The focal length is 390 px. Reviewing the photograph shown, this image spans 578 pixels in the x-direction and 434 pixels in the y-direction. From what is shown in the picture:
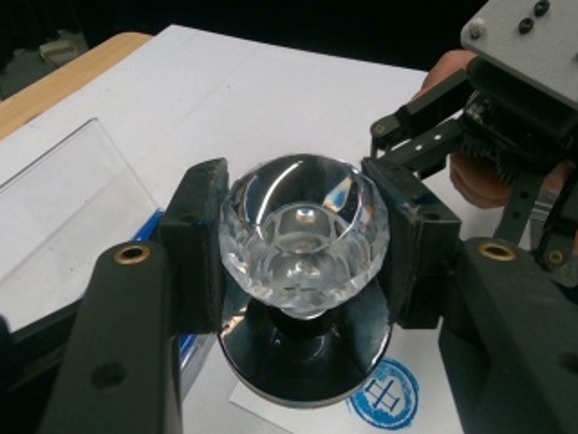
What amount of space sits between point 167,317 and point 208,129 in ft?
1.209

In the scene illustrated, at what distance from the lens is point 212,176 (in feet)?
0.329

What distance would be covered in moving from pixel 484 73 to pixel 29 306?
29.9cm

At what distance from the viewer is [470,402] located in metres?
0.071

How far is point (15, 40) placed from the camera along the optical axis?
185.0 cm

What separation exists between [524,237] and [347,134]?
186 mm

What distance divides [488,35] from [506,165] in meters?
0.070

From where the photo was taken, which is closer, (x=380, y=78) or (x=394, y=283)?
(x=394, y=283)

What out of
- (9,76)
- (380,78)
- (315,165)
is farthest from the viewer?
(9,76)

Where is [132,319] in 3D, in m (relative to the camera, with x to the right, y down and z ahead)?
(-0.024, 0.016, 0.059)

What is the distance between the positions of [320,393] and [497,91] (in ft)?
0.406

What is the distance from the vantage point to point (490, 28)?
0.447ft

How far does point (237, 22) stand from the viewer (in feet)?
2.926

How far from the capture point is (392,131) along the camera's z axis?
0.666ft

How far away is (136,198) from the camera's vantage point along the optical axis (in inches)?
11.86

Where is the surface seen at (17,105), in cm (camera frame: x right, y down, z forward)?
(-32.9, -13.5, 45.7)

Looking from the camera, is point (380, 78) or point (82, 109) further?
point (380, 78)

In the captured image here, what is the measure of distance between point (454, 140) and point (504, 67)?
6.0 cm

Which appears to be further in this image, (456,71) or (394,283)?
(456,71)

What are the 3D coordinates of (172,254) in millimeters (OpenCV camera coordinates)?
(-24, 8, 80)

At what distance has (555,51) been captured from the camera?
0.418 feet

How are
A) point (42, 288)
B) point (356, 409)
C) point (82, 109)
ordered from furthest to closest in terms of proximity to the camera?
point (82, 109) > point (42, 288) > point (356, 409)

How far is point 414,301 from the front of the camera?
0.088m
